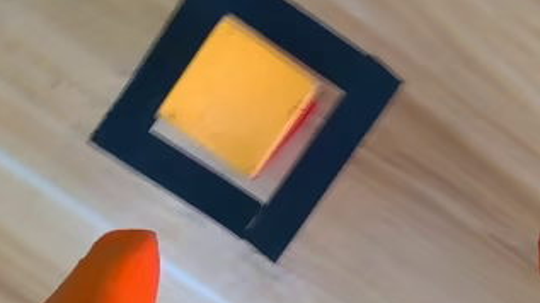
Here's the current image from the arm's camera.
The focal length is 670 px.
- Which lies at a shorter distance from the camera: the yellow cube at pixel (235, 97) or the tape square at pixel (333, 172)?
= yellow cube
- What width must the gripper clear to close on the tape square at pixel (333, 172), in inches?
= 4.0
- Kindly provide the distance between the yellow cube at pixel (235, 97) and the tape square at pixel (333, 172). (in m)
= 0.092
